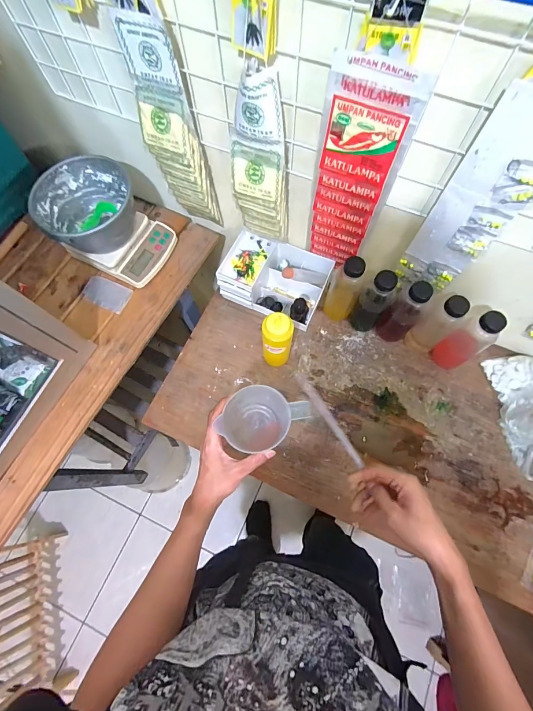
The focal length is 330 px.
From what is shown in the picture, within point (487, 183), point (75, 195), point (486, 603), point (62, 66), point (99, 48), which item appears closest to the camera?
point (487, 183)

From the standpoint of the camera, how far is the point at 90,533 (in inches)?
53.98

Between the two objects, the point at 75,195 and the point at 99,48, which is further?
the point at 75,195

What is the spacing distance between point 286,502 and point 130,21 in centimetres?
140.0

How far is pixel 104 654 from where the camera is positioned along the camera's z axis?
375mm

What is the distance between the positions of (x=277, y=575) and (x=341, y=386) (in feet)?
1.37

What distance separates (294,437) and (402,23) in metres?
0.65

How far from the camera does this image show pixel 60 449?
25.23 inches

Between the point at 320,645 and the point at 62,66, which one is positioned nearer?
the point at 320,645

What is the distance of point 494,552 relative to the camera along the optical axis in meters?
0.65

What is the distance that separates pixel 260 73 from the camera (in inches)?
17.45

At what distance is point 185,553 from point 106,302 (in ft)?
1.77

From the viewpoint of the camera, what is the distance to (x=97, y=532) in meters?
1.39

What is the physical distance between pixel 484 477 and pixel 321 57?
0.78 metres

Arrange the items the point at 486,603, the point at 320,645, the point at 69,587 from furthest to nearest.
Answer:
the point at 69,587 > the point at 486,603 > the point at 320,645

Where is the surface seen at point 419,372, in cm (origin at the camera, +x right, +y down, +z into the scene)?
(35.0, 3.9, 76.6)

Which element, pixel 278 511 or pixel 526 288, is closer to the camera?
pixel 526 288

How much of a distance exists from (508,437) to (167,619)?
2.341 feet

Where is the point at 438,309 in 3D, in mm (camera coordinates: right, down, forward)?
(338, -90, 657)

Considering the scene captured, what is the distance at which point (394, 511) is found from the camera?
0.43 m

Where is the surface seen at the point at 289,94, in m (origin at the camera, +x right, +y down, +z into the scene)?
(0.032, -0.368, 0.472)

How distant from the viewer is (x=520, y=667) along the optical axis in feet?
2.46

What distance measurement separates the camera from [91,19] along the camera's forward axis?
1.631ft
